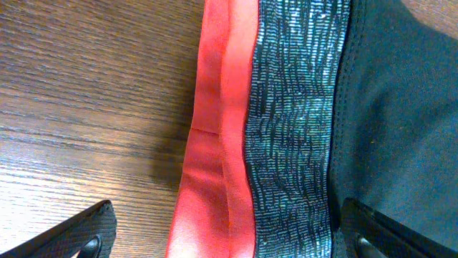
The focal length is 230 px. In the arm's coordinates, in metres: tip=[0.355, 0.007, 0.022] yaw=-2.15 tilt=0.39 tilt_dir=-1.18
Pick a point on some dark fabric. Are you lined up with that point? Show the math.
Dark fabric: pixel (303, 25)
Where the gripper would land: (222, 199)
Offset right in the picture ≈ 0.039 m
Offset up in the picture ≈ 0.079 m
Picture right, in the arm's axes = (cos(yaw), sin(yaw)) = (cos(-2.15), sin(-2.15)) = (-0.547, -0.837)
Picture up, in the arm's axes = (-sin(yaw), cos(yaw)) = (0.837, -0.547)
Move = offset right * picture right + offset up * picture up = 0.039 * (-0.547, -0.837) + 0.079 * (0.837, -0.547) = (0.045, -0.076) m
Target = tip + move = (0.355, 0.007) + (0.045, -0.076) = (0.400, -0.069) m
Length of the move = sqrt(0.045^2 + (-0.076)^2) = 0.088 m
Lined up (within 0.02 m)? 0.088 >= 0.02, so no
